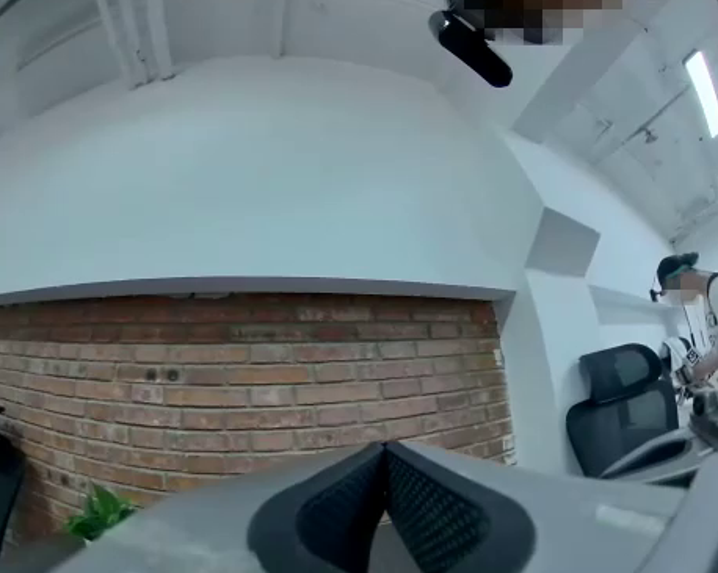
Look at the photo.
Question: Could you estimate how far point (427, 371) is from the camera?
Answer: 659 mm, roughly.

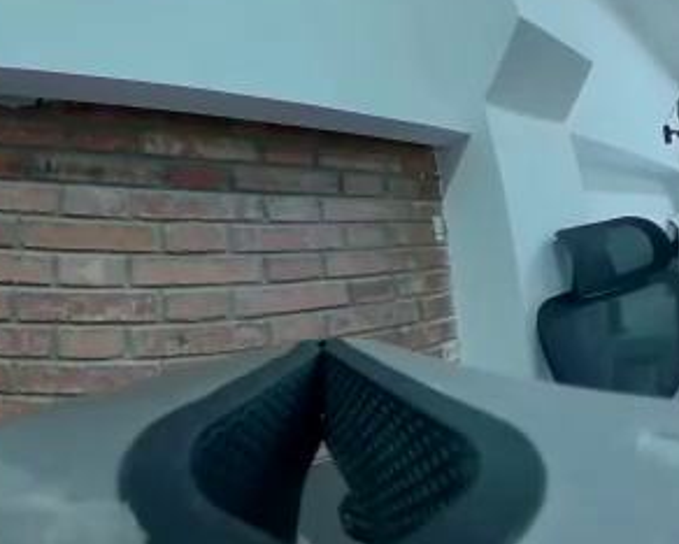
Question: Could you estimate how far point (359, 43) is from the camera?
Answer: 612 mm, roughly.

